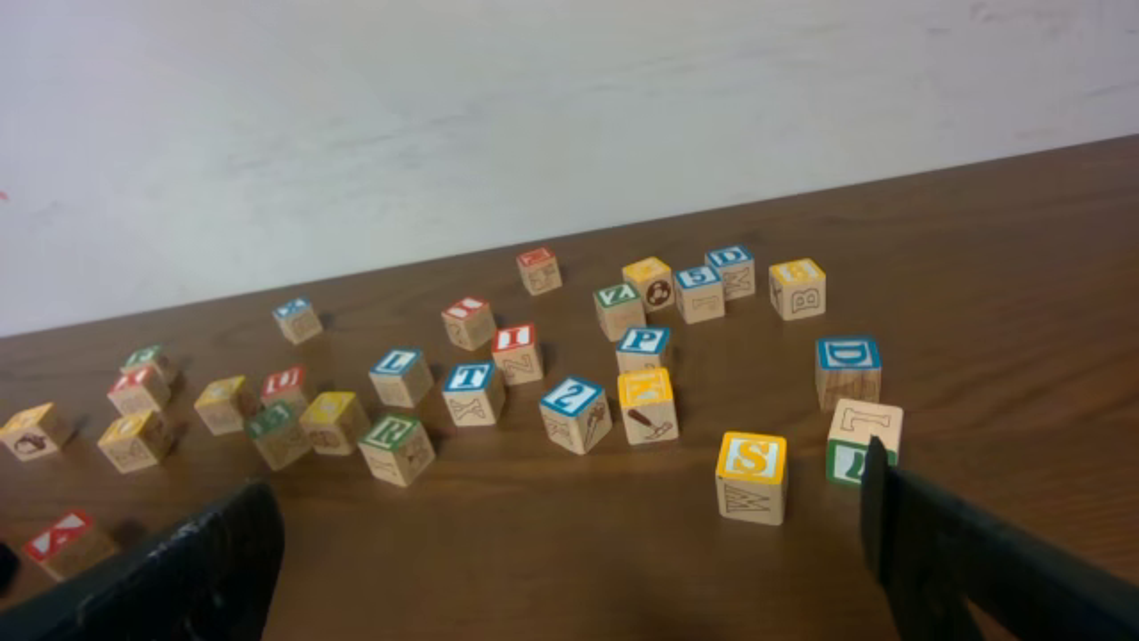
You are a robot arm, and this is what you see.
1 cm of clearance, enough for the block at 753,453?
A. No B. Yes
A.
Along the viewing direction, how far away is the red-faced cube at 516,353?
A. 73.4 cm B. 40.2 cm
B.
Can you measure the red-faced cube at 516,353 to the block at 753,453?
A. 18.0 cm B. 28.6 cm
A.
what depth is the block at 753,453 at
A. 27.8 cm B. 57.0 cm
A.
